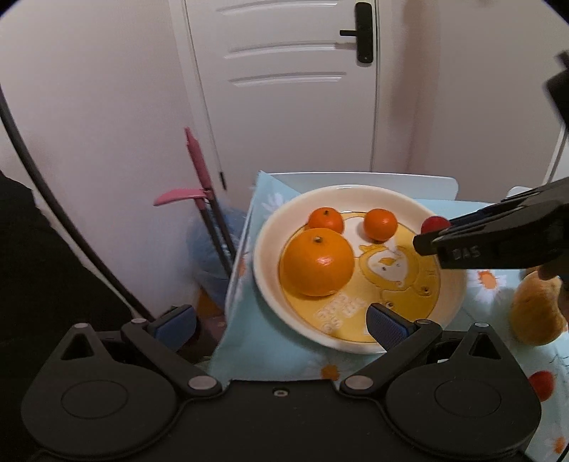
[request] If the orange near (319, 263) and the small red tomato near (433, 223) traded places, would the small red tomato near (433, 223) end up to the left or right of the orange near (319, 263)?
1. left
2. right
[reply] 1
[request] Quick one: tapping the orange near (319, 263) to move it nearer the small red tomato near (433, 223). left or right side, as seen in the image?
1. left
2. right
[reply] 1
